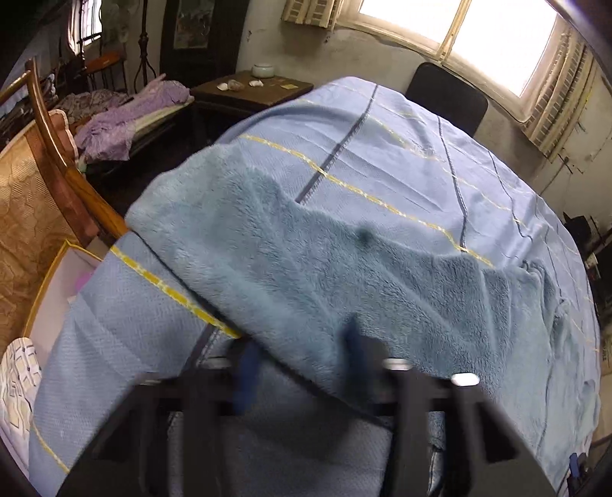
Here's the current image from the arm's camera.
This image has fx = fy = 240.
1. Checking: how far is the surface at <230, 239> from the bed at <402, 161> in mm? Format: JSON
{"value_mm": 231}
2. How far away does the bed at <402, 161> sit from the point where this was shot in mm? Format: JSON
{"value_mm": 254}
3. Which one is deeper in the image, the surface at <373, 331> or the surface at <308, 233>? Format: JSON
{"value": "surface at <308, 233>"}
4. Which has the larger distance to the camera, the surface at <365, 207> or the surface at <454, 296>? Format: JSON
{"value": "surface at <365, 207>"}
